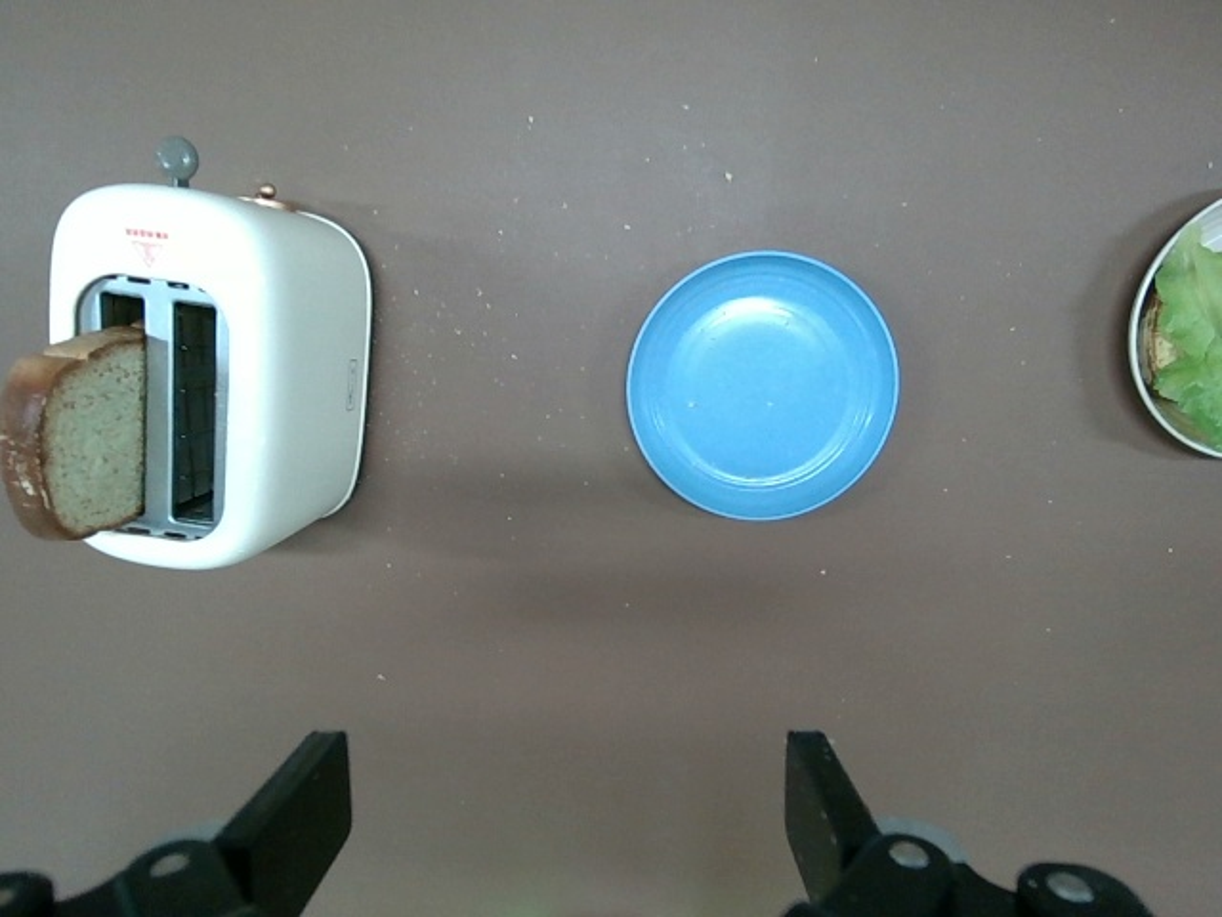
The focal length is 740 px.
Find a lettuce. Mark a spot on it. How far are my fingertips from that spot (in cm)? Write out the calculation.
Where the fingertips would meet: at (570, 746), depth ≈ 16.4 cm
Lettuce: at (1190, 276), depth ≈ 51.0 cm
Ahead = object depth − fingertip depth = 51.0 − 16.4 = 34.6 cm
Right of the fingertips ≈ 40.9 cm
Down from the fingertips ≈ -19.5 cm
Distance = √(ahead² + right² + down²) = √(34.6² + 40.9² + (-19.5)²) = 57.0 cm
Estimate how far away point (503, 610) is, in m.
0.612
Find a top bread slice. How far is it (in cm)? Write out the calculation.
Position in the image: (73, 396)
Edge pixels: (73, 339), (73, 537)
Apparent size = 537 − 339 = 198 px
Real size ≈ 10.3 cm
Distance = focal length × real size ÷ apparent size = 740 × 10.3 ÷ 198 = 38.5 cm
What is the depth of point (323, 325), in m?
0.478
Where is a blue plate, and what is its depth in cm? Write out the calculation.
Position in the image: (760, 367)
Edge pixels: (627, 385), (898, 385)
Apparent size = 898 − 627 = 271 px
Real size ≈ 19.9 cm
Distance = focal length × real size ÷ apparent size = 740 × 19.9 ÷ 271 = 54.3 cm
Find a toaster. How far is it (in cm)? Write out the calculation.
Position in the image: (249, 291)
Edge pixels: (210, 193), (210, 566)
Apparent size = 566 − 193 = 373 px
Real size ≈ 21.4 cm
Distance = focal length × real size ÷ apparent size = 740 × 21.4 ÷ 373 = 42.5 cm
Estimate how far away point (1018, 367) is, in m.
0.558
